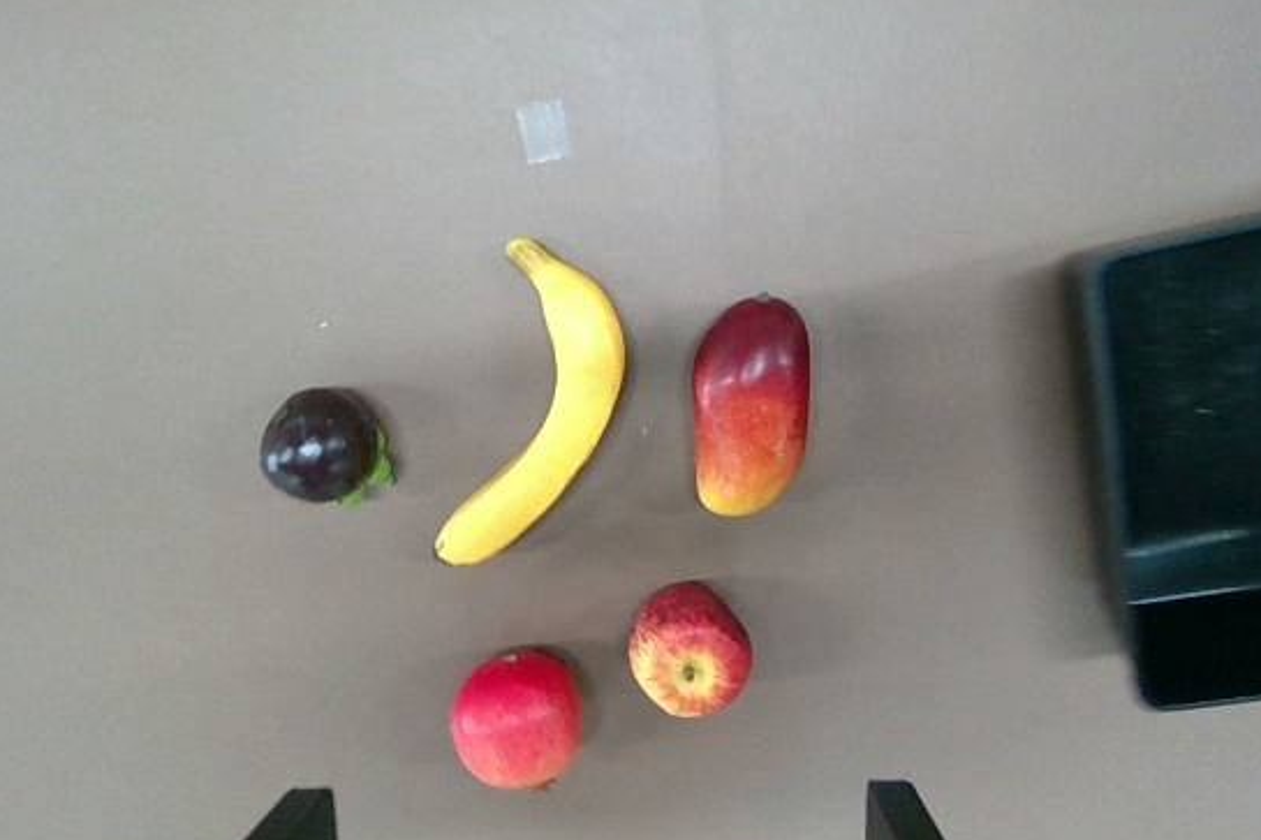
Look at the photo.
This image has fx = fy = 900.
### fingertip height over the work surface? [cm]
36.8

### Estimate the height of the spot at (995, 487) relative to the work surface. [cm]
0.0

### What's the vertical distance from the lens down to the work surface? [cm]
50.6

